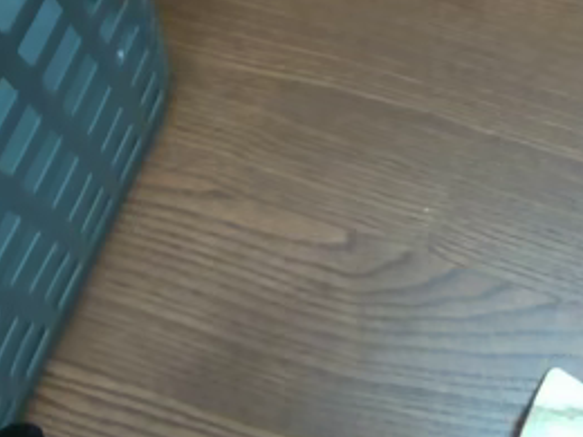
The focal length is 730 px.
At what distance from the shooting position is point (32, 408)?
1.412 feet

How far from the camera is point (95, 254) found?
1.361 feet

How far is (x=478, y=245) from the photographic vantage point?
0.428 metres

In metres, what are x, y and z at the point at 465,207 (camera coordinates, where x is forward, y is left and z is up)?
(0.436, -0.106, 0.007)

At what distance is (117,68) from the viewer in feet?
1.169

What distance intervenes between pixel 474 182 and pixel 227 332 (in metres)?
0.171

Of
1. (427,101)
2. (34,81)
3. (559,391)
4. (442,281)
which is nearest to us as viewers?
(34,81)

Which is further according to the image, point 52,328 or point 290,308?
point 290,308

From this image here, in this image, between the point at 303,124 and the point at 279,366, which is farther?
the point at 303,124

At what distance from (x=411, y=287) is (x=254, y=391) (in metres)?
0.106

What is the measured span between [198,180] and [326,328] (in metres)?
0.119

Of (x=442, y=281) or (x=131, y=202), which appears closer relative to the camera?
(x=442, y=281)

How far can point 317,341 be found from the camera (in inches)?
16.63

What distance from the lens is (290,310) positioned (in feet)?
1.408

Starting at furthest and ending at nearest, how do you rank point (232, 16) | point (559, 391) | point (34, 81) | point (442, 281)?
point (232, 16) > point (442, 281) > point (559, 391) > point (34, 81)

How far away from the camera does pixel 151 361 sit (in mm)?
430

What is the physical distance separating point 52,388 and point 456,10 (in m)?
0.337

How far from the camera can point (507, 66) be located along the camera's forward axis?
0.460 metres

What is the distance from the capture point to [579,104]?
447 mm

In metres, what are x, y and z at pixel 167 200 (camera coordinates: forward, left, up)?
(0.457, 0.072, 0.011)

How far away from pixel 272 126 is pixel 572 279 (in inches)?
8.15

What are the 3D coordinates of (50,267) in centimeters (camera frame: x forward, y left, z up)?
(36.2, 10.8, -2.3)

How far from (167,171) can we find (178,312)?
0.285 feet
